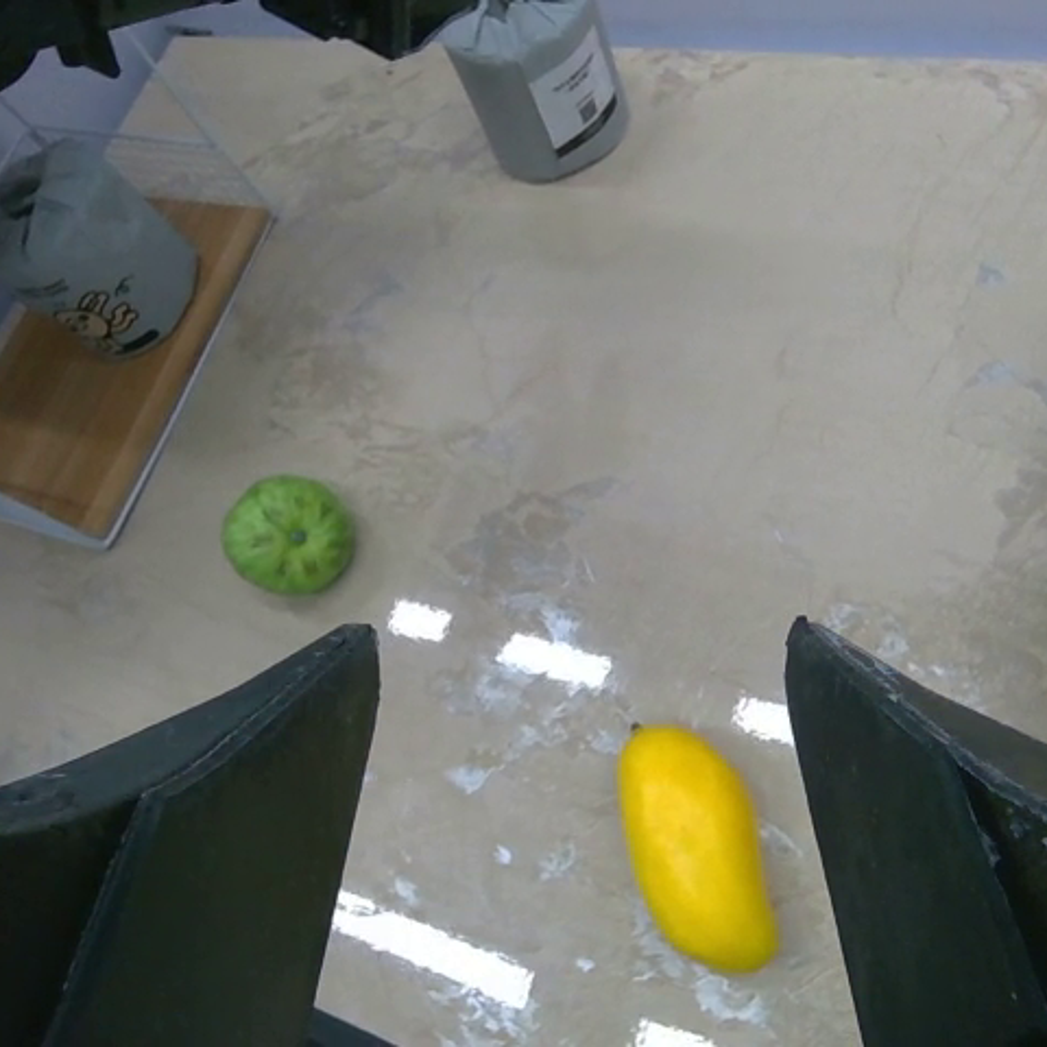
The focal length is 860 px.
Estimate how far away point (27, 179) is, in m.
0.579
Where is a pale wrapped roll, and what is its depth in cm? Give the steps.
Pixel: (79, 249)
Edges: (42, 312), (135, 186)
Apparent span = sqrt((135 - 42)^2 + (312 - 186)^2) = 157 px
Real span ≈ 11.1 cm
Distance = focal length * real span / apparent span = 860 * 11.1 / 157 = 60.8 cm
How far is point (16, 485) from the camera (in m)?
0.638
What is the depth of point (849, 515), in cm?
49.3
